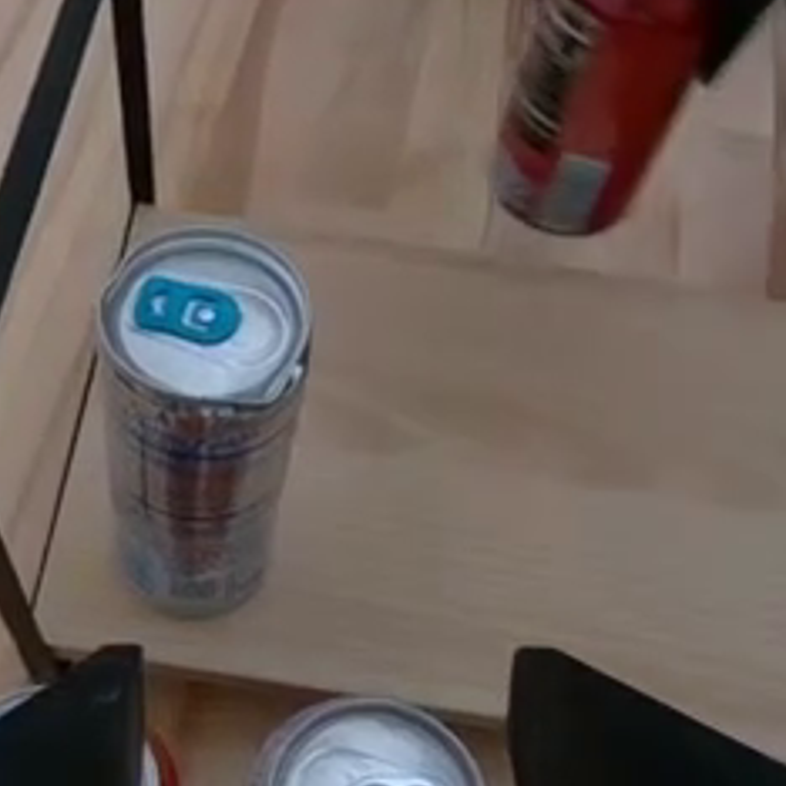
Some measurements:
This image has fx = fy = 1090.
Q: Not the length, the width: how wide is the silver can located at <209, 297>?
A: Just about 4.8 cm.
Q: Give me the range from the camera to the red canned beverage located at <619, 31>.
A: Around 38.4 cm.
